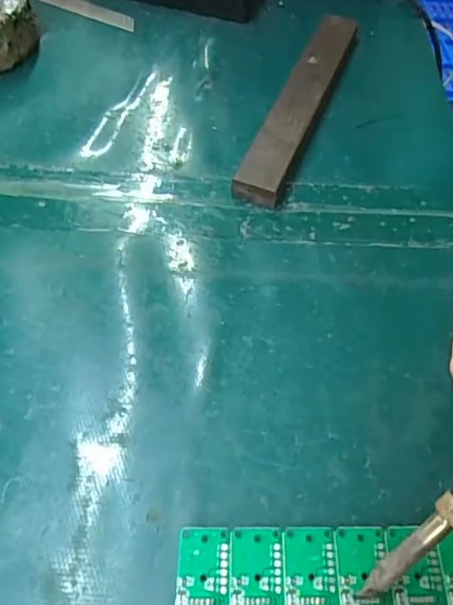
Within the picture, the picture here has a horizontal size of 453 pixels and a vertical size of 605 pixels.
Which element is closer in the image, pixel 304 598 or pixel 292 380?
pixel 304 598

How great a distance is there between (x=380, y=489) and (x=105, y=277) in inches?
7.15

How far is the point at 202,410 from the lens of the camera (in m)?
0.268

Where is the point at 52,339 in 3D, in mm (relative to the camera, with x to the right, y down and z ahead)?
(-91, 19, 288)

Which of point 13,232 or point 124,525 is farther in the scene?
point 13,232

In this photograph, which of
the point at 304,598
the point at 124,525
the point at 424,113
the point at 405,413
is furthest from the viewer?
the point at 424,113

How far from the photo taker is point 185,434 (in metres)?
0.262

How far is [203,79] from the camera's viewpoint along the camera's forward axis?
1.314 ft

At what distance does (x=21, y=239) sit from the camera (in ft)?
1.049

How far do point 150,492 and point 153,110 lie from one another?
26.2 centimetres

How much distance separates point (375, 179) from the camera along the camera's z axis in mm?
352

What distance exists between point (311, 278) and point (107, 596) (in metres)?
0.185

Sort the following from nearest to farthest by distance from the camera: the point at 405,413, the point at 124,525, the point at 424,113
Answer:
the point at 124,525 < the point at 405,413 < the point at 424,113

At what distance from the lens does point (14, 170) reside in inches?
13.74

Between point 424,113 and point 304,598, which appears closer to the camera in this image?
point 304,598

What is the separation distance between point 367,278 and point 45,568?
0.215 metres

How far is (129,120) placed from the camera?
1.238 ft

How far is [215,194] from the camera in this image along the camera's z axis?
344mm

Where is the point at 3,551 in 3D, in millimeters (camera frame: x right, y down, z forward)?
(-92, 103, 235)

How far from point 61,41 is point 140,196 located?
0.176m

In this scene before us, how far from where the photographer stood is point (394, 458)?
0.844ft

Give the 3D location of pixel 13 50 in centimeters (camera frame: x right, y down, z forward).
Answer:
(-15.5, -18.4, 39.3)

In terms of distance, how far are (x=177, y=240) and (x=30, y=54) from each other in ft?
0.696
